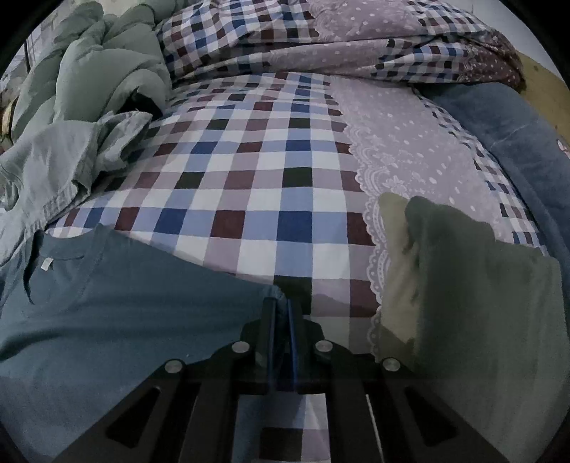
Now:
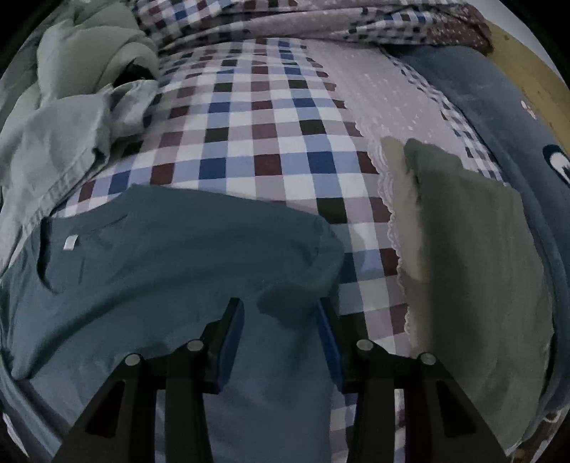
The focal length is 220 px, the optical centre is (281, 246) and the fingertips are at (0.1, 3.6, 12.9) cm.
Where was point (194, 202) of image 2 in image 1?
[139, 258]
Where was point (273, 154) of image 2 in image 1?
[239, 210]
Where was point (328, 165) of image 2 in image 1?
[303, 230]
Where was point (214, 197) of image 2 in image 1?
[159, 256]
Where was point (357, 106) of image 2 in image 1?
[368, 151]
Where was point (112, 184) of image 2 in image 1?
[88, 217]
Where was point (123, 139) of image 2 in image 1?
[110, 173]
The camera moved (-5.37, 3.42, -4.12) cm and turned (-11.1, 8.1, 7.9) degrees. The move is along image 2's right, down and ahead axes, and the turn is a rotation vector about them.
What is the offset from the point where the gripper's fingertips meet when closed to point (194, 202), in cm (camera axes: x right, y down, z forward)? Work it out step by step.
In image 1: (139, 258)
Lens distortion: too large to triangulate
Estimated depth ≈ 15.9 cm
Right of the camera ≈ -6.7 cm
Down from the camera ≈ -3.4 cm
From the fingertips = (right, down, depth) - fingertips = (-6.7, -3.4, 15.9) - (0.1, 3.6, 12.9) = (-6.8, -7.0, 3.0) cm
Between the fingers? no
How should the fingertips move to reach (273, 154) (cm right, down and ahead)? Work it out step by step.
In image 1: (239, 210)
Lens distortion: small
Without the rotation = (239, 210) rotated by (11.1, -8.1, -7.9) degrees = (194, 171)
Parallax in x = 194 - 273 = -79 px
Pixels from centre = 194 - 281 = -87 px
Depth = (focal length × move right - pixels from centre × move ahead) / parallax = (220 × (-5.37) - (-87) × (-4.12)) / (-79) = (-1181.4 - 358.44) / (-79) = -1539.84 / (-79) = 19.5 cm
Right of the camera ≈ -0.7 cm
Down from the camera ≈ -8.8 cm
From the fingertips = (right, down, depth) - fingertips = (-0.7, -8.8, 19.5) - (0.1, 3.6, 12.9) = (-0.8, -12.4, 6.6) cm
Between the fingers? no
